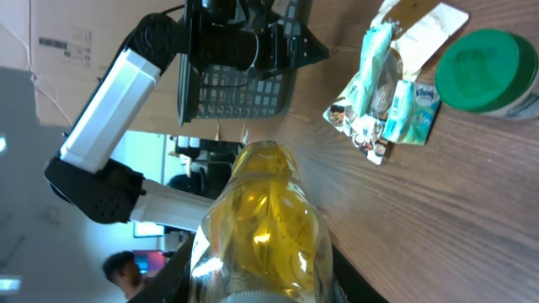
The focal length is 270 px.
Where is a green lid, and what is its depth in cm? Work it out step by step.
Position in the image: (487, 66)
Edges: (486, 29), (486, 111)
Apparent size = 111 - 29 = 82 px
True size ≈ 6.7 cm
Depth = focal length * true size / apparent size = 270 * 6.7 / 82 = 22.1 cm
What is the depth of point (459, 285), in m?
0.305
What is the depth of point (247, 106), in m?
0.754
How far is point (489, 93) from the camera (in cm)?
21.5
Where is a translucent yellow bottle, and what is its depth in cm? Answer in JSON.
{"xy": [261, 257], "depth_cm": 7.3}
